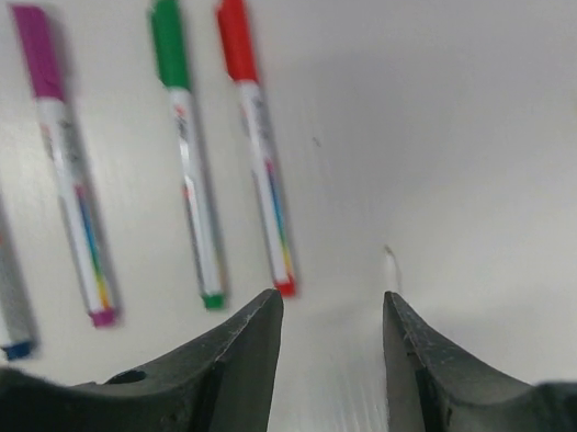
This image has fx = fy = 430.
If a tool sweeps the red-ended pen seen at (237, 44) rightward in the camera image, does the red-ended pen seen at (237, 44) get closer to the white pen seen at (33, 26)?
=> No.
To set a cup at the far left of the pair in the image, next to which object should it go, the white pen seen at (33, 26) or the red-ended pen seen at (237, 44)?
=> The white pen.
